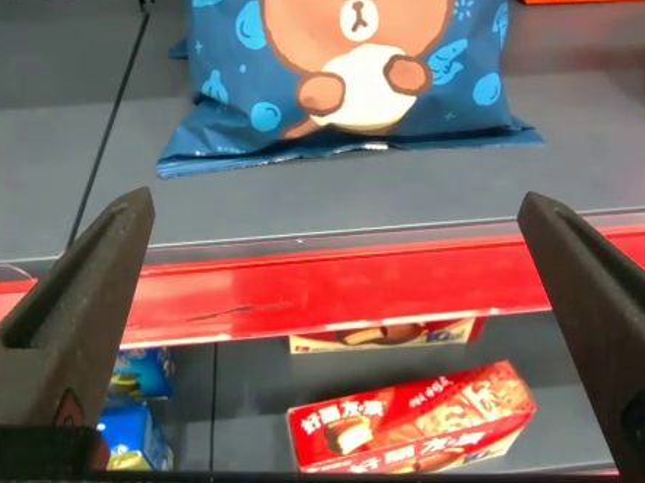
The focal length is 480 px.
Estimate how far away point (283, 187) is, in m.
0.251
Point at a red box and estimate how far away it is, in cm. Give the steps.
Pixel: (418, 419)
Edges: (293, 455), (532, 402)
Span in the image = √((532 - 293)² + (455 - 402)²) = 245 px
True span ≈ 24.8 cm
Distance from the camera = focal length · true span / span in the image = 480 · 24.8 / 245 = 48.6 cm
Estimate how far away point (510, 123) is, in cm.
26.8
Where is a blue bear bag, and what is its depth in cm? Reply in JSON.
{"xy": [345, 51], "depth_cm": 25.1}
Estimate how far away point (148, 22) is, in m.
0.417
